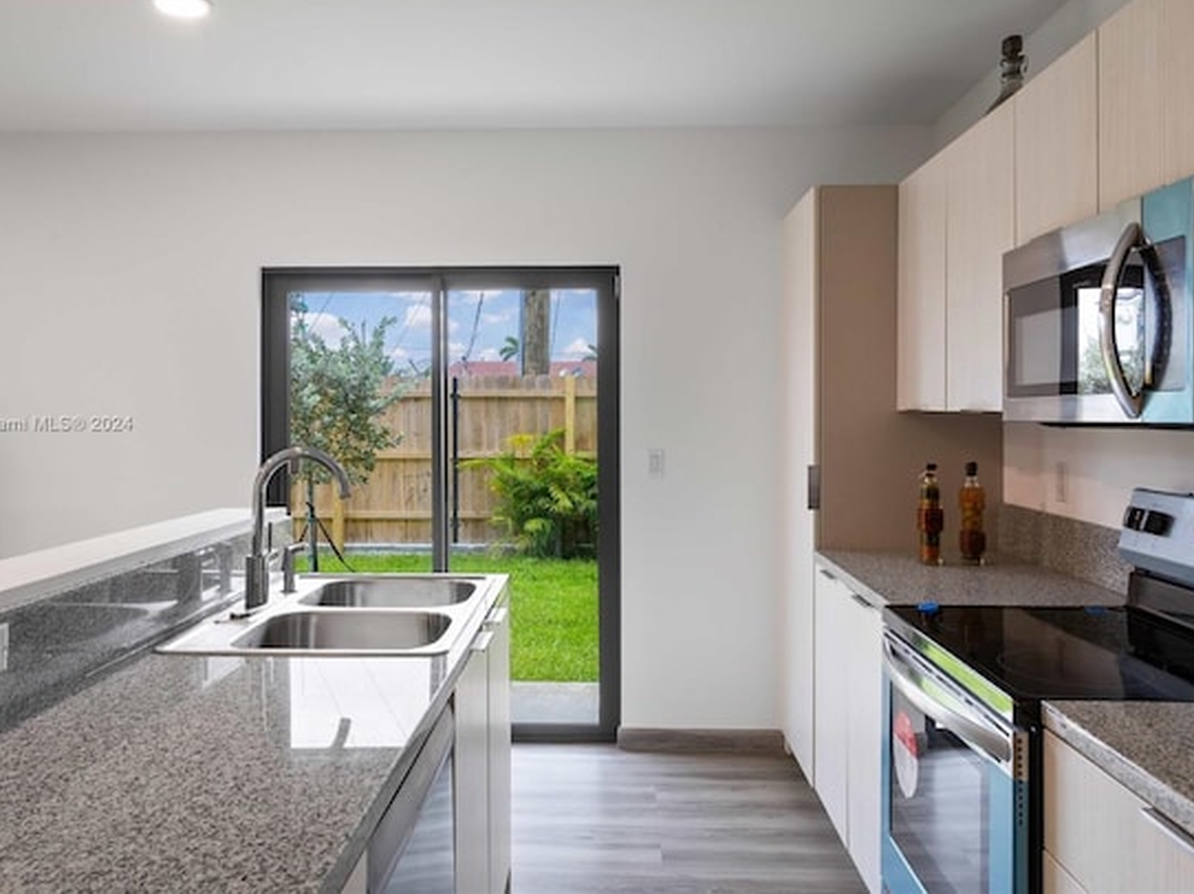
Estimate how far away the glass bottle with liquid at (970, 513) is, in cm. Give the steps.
Endpoints: (972, 461), (973, 565)
True size ≈ 31.7 cm
Size in pixels = √((973 - 972)² + (565 - 461)²) = 104 px
Focal length ≈ 850 px
Distance = focal length · true size / size in pixels = 850 · 31.7 / 104 = 259.1 cm
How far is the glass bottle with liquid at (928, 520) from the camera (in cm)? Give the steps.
Endpoints: (930, 462), (930, 565)
True size ≈ 31.6 cm
Size in pixels = 565 - 462 = 103 px
Distance = focal length · true size / size in pixels = 850 · 31.6 / 103 = 260.8 cm
